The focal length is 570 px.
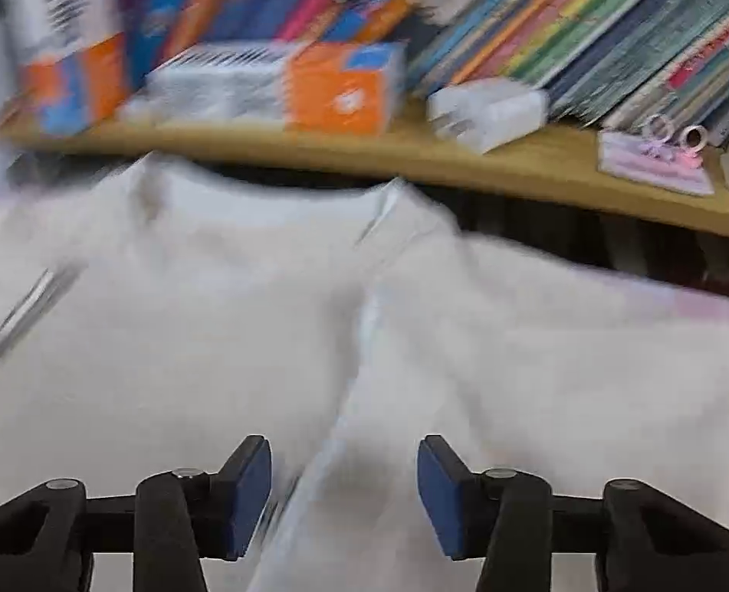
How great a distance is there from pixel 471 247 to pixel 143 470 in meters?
0.186

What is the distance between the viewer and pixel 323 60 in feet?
1.027

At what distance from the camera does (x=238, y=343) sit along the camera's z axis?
0.244 m

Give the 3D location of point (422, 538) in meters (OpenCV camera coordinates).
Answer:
(0.019, 0.078, 0.174)

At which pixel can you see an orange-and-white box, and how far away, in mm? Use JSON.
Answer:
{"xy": [283, 83], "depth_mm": 313}

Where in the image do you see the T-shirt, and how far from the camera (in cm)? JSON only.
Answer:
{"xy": [175, 339], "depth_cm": 24.7}

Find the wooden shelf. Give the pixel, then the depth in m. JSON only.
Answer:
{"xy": [513, 171], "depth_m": 0.293}

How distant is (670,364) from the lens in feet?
0.714

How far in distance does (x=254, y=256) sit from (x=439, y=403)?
128 mm

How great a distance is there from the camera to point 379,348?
0.239 metres

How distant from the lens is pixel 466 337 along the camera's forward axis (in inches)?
9.54

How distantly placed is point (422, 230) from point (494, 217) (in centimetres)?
5.7

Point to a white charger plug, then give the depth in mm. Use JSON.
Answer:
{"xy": [486, 113], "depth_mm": 295}

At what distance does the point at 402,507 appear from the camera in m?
0.184

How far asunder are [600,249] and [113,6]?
0.387 m

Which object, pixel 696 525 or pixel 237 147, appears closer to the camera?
pixel 696 525

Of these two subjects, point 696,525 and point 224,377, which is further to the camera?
point 224,377

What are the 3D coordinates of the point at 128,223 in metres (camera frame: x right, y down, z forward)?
(-0.136, -0.043, 0.313)

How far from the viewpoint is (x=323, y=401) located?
219 mm

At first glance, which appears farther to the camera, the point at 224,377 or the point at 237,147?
the point at 237,147

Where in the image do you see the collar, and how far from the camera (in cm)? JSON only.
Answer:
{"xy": [267, 201], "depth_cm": 31.5}

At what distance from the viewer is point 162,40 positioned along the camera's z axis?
0.367 metres
